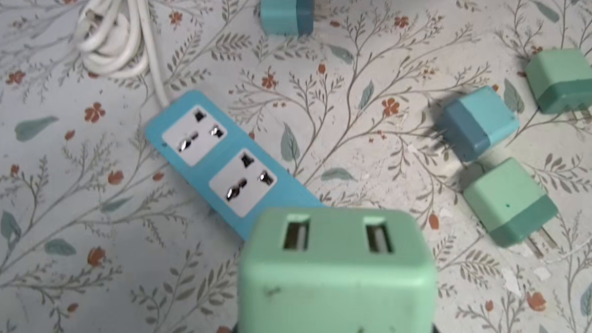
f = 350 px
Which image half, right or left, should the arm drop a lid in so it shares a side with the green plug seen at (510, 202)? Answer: right
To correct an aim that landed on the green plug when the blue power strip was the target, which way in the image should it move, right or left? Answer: left
